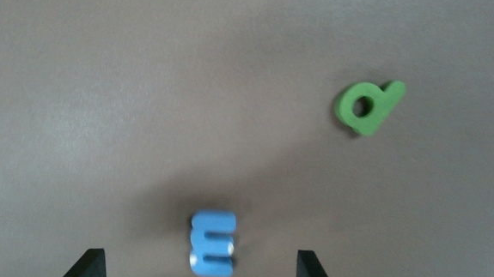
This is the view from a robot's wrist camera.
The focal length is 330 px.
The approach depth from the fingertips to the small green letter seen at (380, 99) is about 0.4 in.
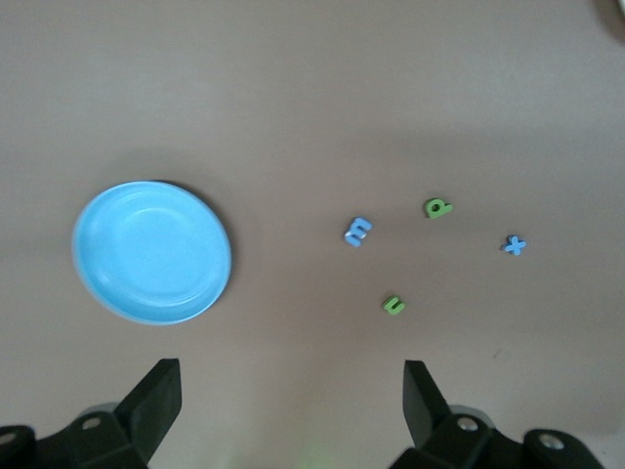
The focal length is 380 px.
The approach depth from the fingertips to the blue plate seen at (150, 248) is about 13.7 in.
